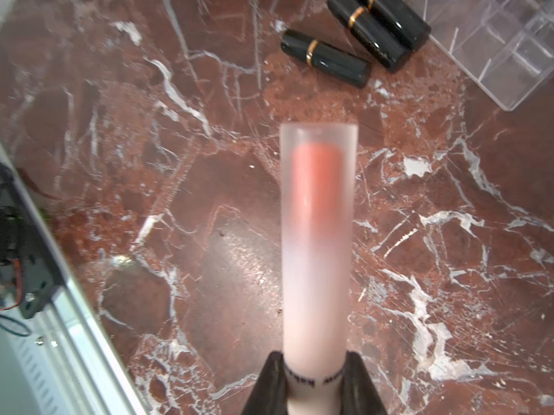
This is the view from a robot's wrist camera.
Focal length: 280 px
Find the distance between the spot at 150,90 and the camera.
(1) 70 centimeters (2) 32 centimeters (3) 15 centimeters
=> (2)
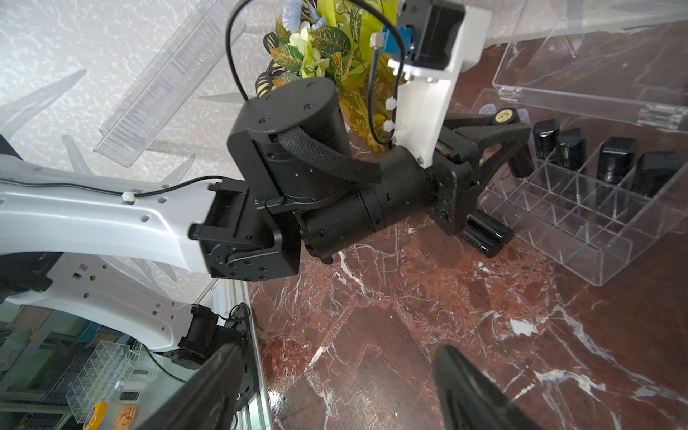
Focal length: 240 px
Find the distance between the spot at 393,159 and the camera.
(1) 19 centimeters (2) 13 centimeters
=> (1)
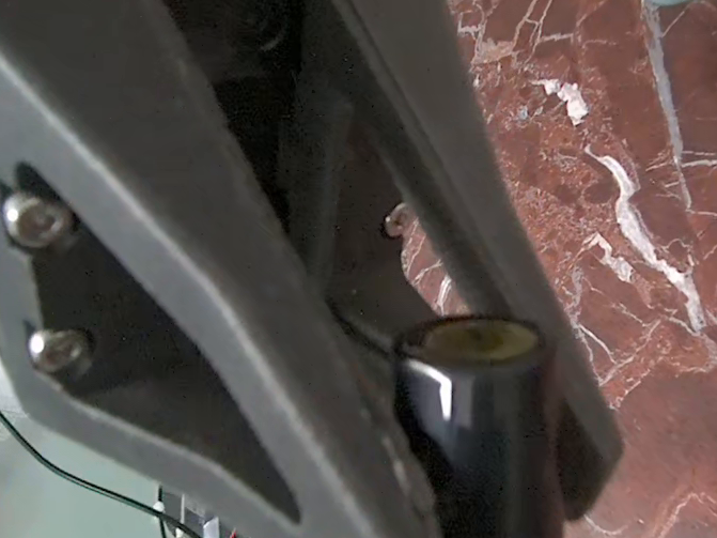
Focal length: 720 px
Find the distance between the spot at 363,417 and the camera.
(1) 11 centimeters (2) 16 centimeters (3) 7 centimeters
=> (3)
